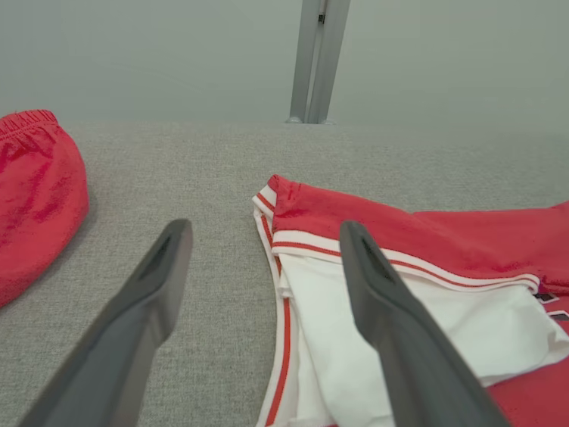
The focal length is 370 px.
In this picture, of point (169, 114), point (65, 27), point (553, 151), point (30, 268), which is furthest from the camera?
point (169, 114)

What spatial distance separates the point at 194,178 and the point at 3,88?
1.914ft

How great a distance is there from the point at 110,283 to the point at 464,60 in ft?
2.51

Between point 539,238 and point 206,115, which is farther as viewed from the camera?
point 206,115

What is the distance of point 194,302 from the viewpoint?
220mm

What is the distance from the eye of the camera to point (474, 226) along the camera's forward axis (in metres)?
0.28

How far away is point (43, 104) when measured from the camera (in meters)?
0.67

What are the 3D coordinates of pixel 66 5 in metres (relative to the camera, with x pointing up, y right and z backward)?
(0.346, -0.361, -0.574)

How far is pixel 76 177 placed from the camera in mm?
246

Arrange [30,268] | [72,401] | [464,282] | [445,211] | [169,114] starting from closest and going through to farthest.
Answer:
1. [72,401]
2. [30,268]
3. [464,282]
4. [445,211]
5. [169,114]

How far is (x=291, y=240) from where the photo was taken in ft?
0.79

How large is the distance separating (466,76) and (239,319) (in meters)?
0.74

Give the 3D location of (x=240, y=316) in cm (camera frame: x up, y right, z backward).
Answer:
(-6.1, -2.5, -21.7)

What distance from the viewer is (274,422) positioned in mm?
174

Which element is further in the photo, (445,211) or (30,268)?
(445,211)

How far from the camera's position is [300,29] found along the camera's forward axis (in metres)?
0.66

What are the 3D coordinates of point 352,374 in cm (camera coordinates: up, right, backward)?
(-7.6, 3.2, -17.7)

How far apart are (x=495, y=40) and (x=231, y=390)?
0.80m

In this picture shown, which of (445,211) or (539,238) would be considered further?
(445,211)

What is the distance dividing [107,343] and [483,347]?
18.1 cm

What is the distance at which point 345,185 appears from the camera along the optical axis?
1.085ft

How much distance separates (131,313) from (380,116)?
0.78m

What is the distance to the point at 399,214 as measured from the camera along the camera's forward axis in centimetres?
25.6
